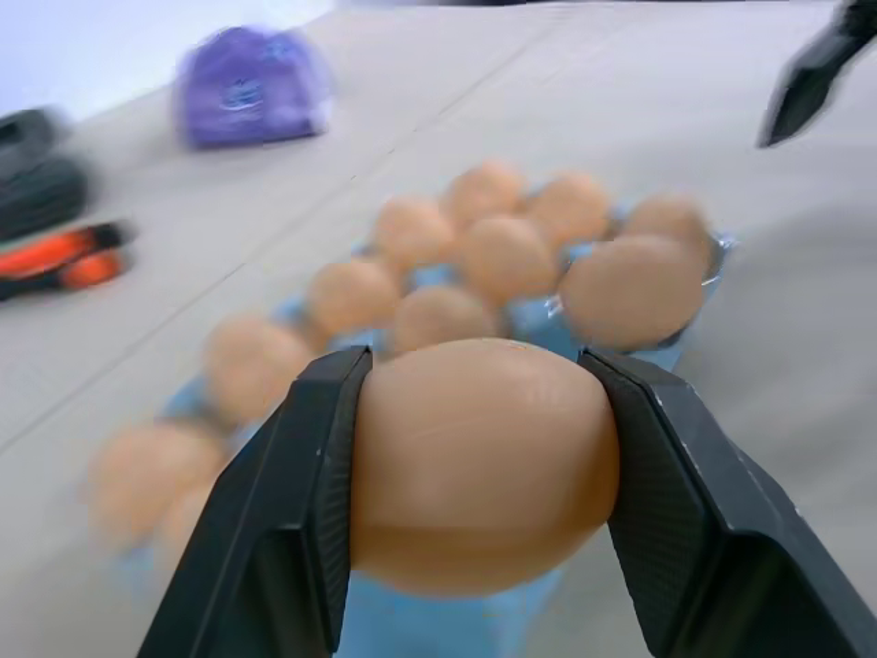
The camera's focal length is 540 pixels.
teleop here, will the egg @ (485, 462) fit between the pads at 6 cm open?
Yep.

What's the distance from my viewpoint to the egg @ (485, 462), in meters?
0.079

